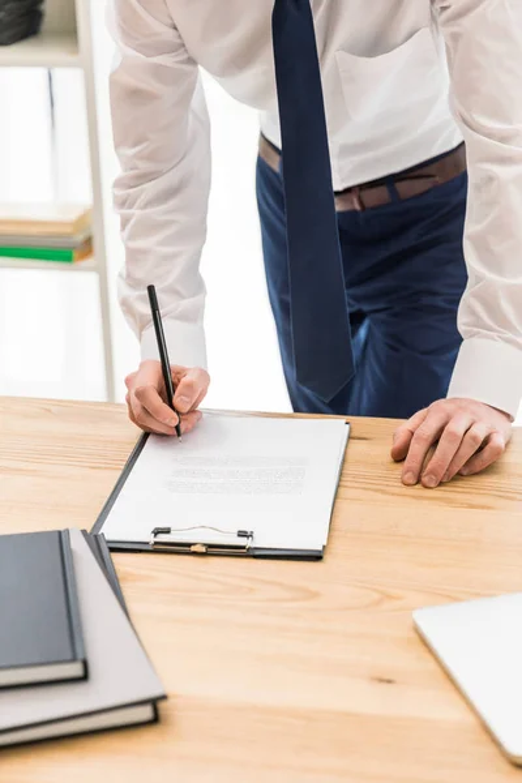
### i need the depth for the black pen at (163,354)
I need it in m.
Around 1.689 meters.

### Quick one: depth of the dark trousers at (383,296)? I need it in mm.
Roughly 2164 millimeters from the viewpoint.

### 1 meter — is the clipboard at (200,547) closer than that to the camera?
no

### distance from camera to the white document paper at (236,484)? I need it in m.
The white document paper at (236,484) sits about 1.573 meters away.

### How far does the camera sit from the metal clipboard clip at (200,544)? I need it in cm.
Its depth is about 148.0 centimeters.

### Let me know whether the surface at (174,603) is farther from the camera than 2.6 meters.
no

